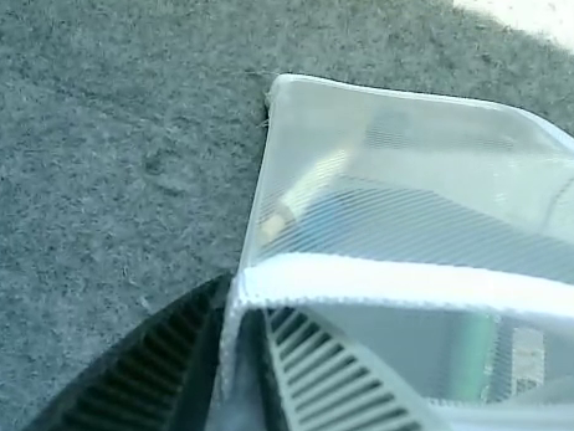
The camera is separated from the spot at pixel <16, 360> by 0.26 metres.
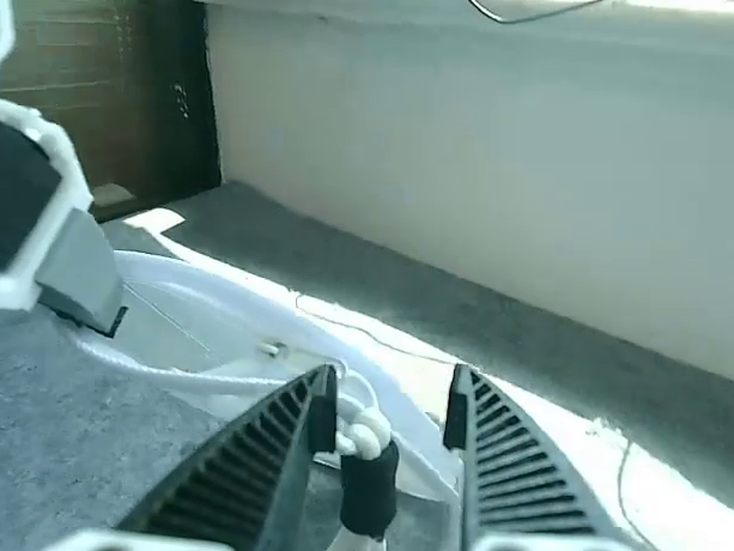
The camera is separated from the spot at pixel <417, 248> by 0.58 metres.
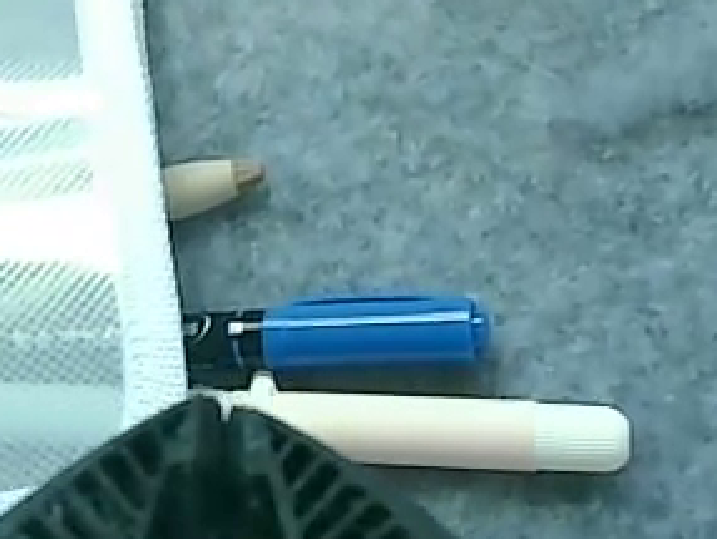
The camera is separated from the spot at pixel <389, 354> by 0.20 metres.
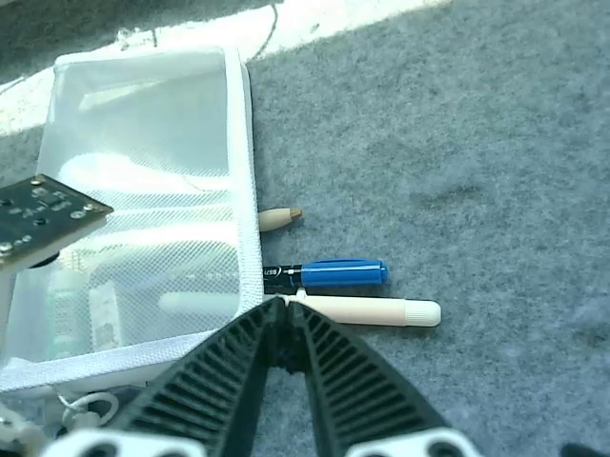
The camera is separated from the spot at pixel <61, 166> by 0.29 metres.
